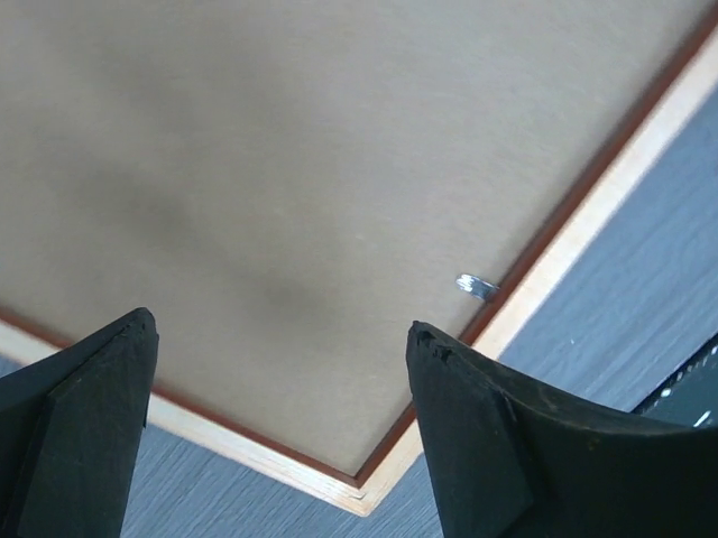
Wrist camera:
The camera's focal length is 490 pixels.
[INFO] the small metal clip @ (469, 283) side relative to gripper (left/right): Right
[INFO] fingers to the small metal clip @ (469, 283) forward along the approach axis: 5.5 centimetres
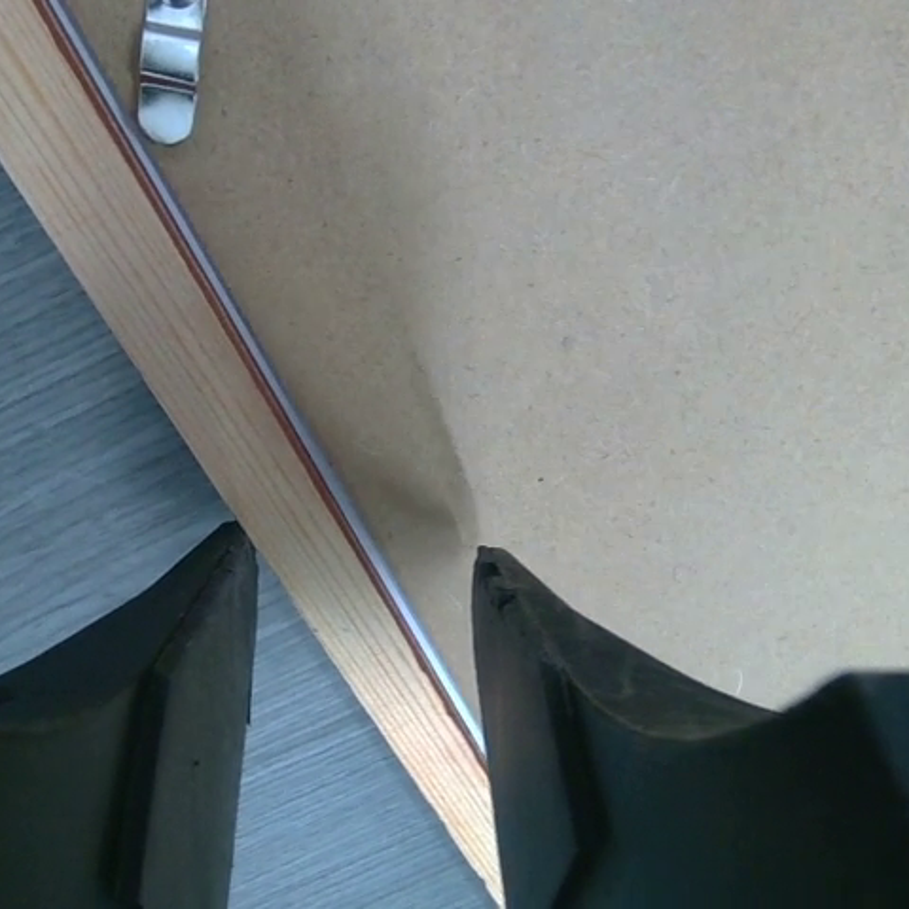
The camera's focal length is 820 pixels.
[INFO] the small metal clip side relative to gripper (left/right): Left
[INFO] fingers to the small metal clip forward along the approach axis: 2.9 centimetres
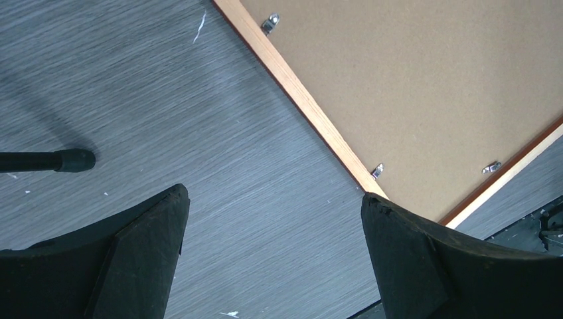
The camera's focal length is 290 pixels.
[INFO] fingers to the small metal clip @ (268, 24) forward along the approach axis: 14.9 centimetres
